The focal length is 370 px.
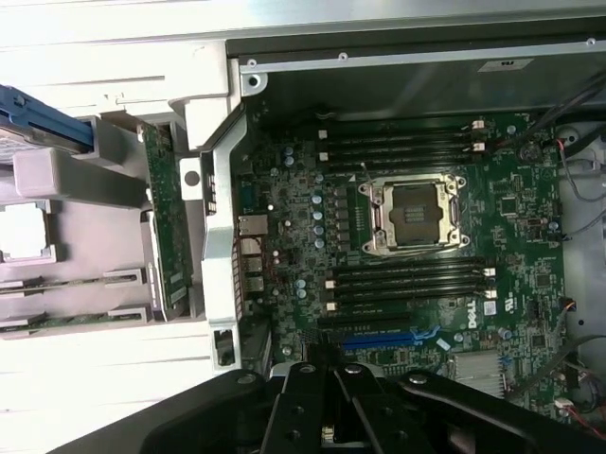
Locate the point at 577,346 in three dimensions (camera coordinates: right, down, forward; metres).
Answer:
(0.265, 0.111, 0.354)

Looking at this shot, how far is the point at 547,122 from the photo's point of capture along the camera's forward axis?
0.288 meters

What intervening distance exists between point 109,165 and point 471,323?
0.380m

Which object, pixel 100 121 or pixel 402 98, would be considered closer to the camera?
pixel 402 98

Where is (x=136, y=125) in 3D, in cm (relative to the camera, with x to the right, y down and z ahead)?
(-12.7, -8.2, 28.5)

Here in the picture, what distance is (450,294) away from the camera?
0.357 meters

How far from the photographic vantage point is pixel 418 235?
0.353 m

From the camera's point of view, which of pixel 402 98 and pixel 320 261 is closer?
pixel 402 98

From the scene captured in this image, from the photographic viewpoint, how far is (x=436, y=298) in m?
0.358

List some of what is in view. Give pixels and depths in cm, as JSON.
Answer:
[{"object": "empty CPU socket", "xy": [412, 216], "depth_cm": 35.3}, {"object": "motherboard", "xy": [303, 218], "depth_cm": 35.5}]

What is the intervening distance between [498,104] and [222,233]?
0.919 feet

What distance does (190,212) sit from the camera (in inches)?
14.62

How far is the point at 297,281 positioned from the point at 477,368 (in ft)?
0.631

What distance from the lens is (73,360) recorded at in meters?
0.376

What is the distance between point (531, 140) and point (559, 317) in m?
0.170

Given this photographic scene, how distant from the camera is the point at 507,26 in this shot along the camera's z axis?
0.718 feet

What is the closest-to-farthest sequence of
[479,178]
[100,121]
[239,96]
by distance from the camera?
[239,96] < [100,121] < [479,178]

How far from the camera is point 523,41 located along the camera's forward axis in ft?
0.743
